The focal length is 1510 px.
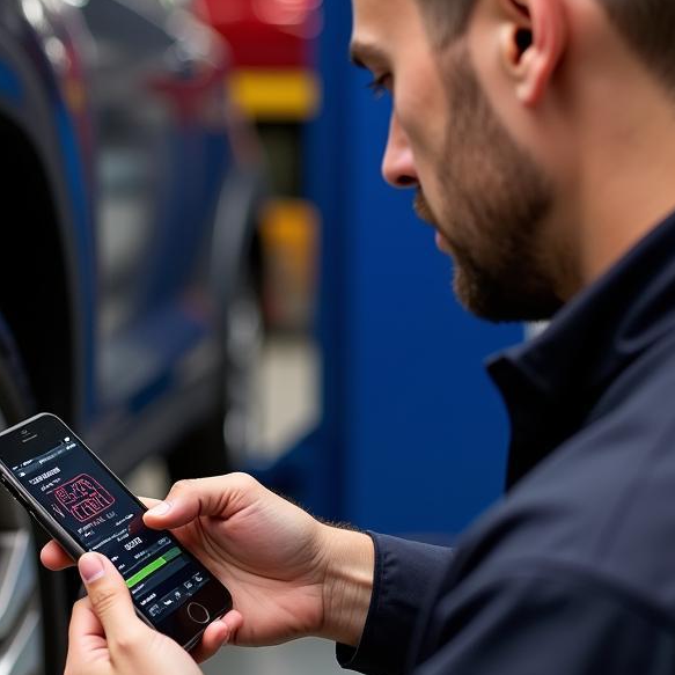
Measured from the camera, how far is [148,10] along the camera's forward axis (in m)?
2.50

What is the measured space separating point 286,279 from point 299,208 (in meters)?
0.51

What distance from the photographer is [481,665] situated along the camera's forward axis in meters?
0.62

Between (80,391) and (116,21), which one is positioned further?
(116,21)

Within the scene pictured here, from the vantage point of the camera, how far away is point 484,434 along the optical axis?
3093mm

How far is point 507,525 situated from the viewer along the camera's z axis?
25.8 inches

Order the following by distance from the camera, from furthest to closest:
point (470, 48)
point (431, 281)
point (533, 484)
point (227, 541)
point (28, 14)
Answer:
1. point (431, 281)
2. point (28, 14)
3. point (227, 541)
4. point (470, 48)
5. point (533, 484)

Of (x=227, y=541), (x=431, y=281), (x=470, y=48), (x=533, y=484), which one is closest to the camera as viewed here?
(x=533, y=484)

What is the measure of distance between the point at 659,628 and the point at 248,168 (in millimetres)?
2715

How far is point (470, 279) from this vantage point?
88 cm

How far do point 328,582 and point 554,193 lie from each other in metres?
0.45

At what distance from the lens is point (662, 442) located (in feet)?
2.13

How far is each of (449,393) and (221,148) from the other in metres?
0.68

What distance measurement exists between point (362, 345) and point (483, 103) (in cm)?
229

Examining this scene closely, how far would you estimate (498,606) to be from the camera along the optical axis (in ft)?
2.03

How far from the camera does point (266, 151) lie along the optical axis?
8.51 meters

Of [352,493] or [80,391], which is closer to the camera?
[80,391]

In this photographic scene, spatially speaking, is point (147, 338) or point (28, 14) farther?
point (147, 338)

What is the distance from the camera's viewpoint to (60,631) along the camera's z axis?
1.50 meters

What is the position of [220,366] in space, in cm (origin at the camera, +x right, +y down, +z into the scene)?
(-23, 6, 298)

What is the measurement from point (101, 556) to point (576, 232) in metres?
0.41

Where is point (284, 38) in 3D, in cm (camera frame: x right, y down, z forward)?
(-29, -161, 817)

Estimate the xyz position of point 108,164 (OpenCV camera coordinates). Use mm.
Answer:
(-297, -224, 1950)
